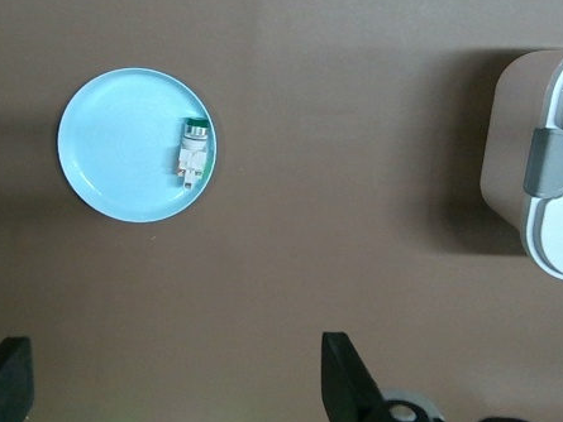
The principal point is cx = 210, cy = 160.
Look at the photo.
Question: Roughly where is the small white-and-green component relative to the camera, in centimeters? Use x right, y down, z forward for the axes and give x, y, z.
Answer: [-2.0, -0.6, 55.8]

